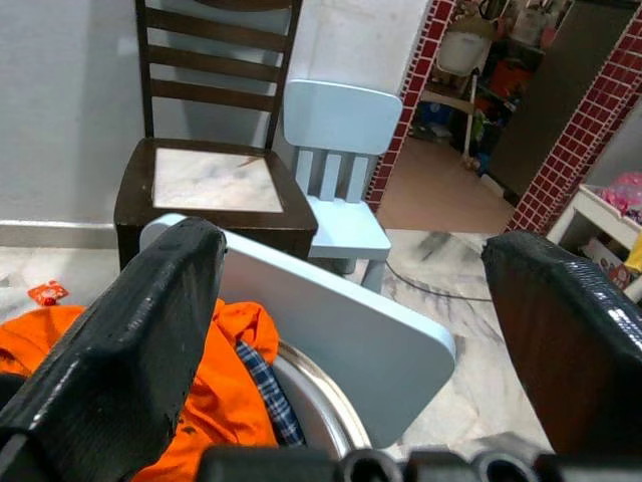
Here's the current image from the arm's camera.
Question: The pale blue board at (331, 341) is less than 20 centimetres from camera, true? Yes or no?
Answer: no

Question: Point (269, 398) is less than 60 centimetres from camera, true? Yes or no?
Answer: yes

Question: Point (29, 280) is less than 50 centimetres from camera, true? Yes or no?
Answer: no

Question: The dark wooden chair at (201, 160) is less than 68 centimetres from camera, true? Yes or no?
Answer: no

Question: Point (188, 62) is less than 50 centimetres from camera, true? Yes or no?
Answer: no

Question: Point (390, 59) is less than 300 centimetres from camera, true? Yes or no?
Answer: yes

